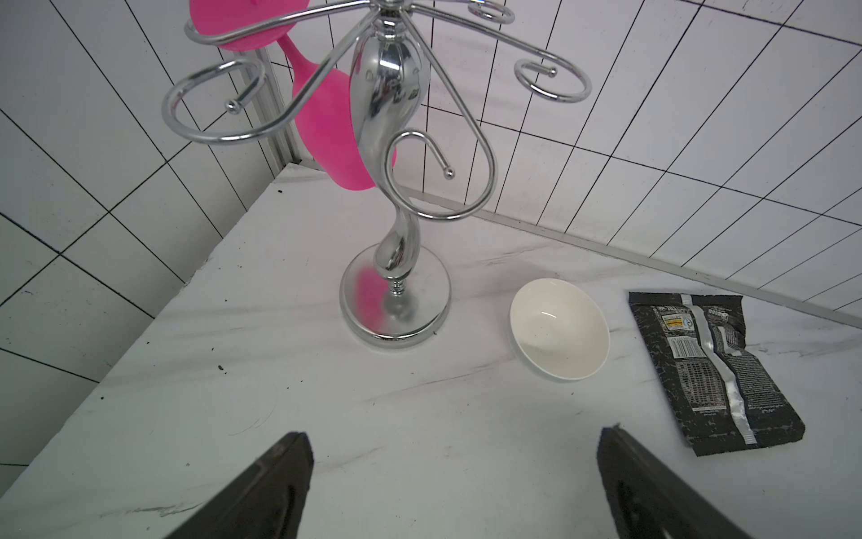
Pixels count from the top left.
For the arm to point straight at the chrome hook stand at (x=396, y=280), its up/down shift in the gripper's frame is 85 mm down.
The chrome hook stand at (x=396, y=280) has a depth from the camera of 361 mm.
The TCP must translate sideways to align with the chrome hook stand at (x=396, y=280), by 59 mm left.
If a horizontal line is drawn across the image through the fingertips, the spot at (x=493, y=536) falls below it.
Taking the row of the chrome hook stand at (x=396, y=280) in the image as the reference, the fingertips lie below it.
